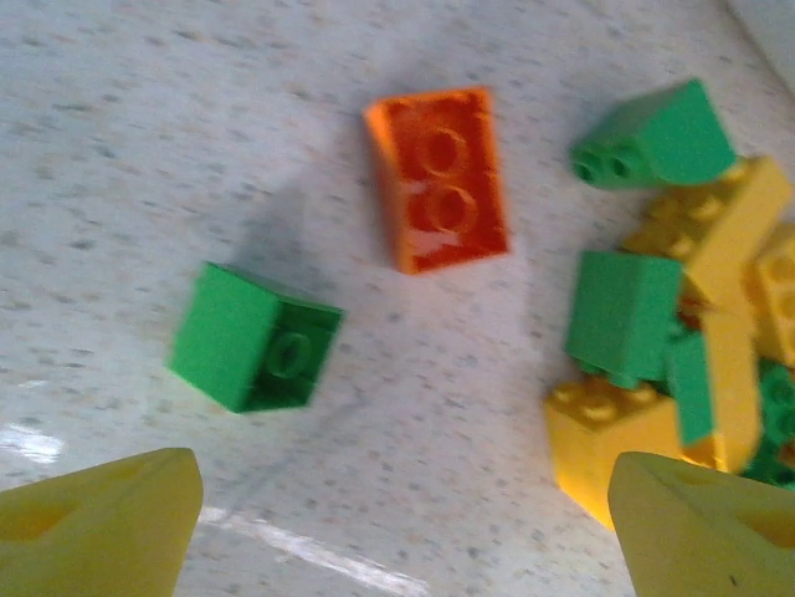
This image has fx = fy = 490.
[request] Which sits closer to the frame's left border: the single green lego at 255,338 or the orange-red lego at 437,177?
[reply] The single green lego.
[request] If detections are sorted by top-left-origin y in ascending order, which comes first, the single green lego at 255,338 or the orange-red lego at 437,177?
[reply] The orange-red lego.
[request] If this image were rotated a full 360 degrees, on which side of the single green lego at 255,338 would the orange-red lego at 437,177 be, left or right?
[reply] Right.
